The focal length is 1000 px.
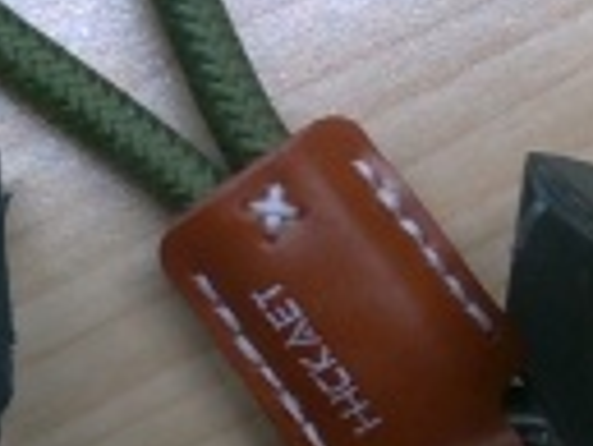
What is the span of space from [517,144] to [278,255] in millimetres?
34

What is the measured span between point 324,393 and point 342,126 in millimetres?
27

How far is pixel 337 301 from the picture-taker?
100 mm

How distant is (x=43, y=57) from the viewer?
10.3 centimetres

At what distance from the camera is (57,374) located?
10.6 cm

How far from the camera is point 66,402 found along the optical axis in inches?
4.17

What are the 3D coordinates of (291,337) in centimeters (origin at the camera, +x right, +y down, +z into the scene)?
(-0.1, 1.2, 10.0)

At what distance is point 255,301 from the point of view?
0.327ft

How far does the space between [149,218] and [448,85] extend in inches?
1.46

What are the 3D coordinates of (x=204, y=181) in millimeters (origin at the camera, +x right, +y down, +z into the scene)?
(-10, -4, 106)

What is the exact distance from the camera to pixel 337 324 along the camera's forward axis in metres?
0.100

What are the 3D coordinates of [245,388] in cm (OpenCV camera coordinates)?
(-0.6, 1.7, 10.4)

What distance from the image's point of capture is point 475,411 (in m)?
0.096

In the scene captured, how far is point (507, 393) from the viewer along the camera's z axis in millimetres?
96

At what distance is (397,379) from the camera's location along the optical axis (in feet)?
0.334
